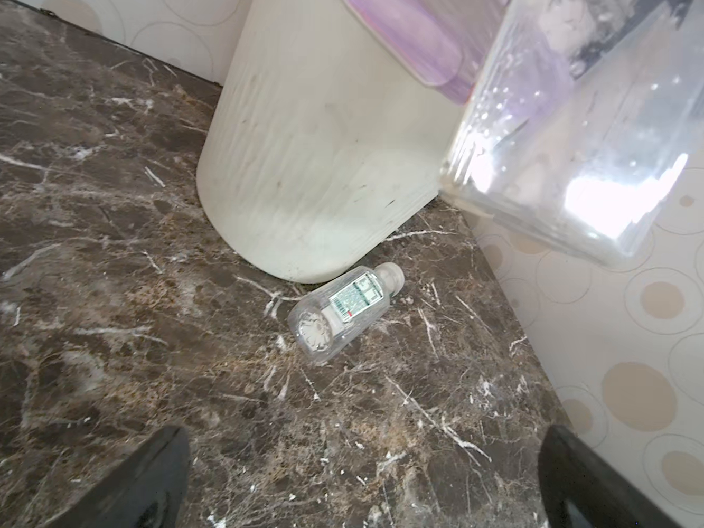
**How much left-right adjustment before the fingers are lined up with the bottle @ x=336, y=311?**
Close to 2.0 cm to the left.

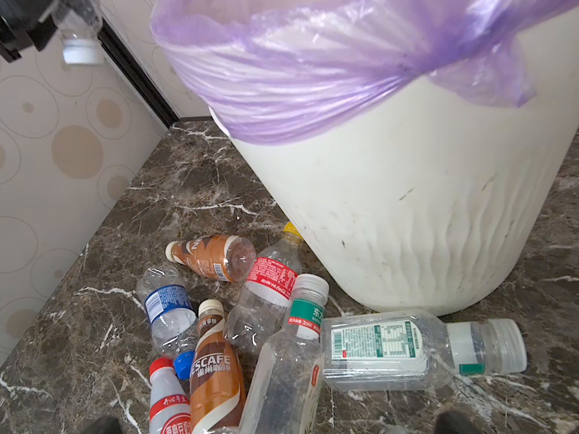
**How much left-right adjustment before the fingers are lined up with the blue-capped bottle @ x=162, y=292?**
Close to 15.2 cm to the left.

